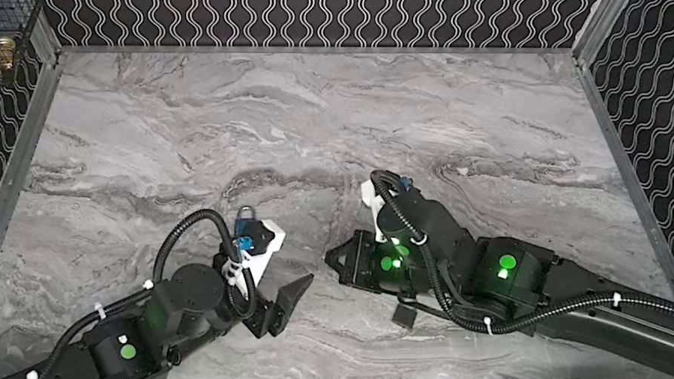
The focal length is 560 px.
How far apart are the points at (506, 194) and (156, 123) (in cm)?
67.2
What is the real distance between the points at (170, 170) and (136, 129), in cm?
12.7
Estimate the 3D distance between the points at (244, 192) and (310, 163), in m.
0.14
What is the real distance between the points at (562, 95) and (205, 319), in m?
0.91
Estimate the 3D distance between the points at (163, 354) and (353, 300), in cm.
37.4
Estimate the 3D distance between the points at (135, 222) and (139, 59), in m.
0.39
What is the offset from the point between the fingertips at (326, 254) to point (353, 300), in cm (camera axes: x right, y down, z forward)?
5.2, 10.8, 13.6
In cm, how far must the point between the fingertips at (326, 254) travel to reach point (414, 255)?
20.8
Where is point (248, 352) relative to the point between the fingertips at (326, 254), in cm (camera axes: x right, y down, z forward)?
-11.0, 17.0, 9.1
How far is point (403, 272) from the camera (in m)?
0.62
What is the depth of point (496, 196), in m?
1.00
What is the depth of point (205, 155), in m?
1.05
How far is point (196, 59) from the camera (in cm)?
121.4
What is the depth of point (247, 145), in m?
1.07
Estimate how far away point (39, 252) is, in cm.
93.4
